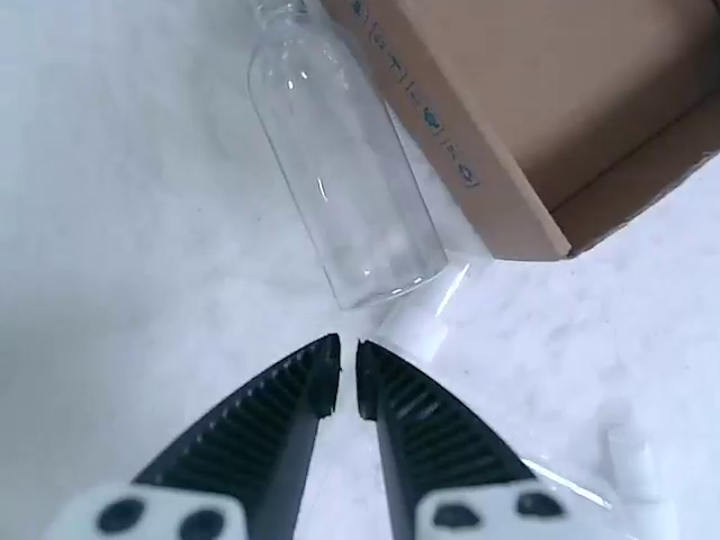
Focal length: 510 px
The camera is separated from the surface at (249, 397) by 10.8 centimeters.
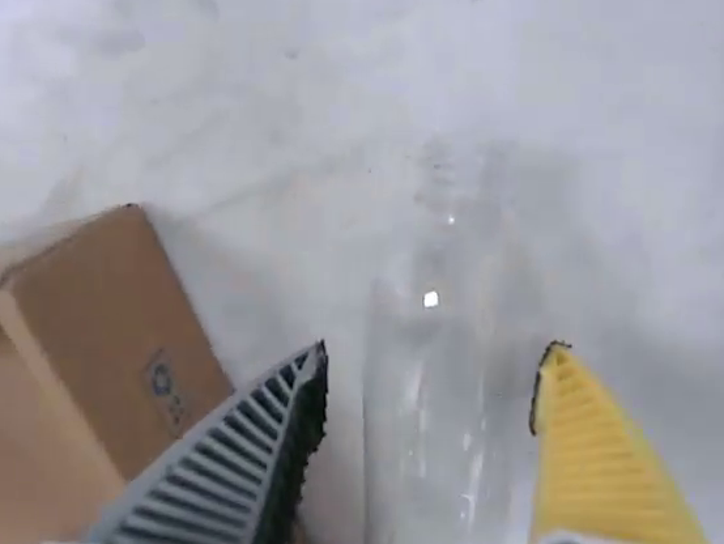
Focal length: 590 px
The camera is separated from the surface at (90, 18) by 14.4 centimeters.
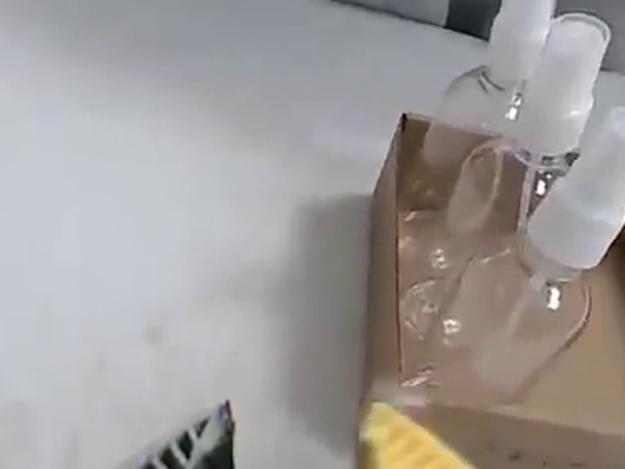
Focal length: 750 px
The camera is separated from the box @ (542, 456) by 26.9 centimeters.
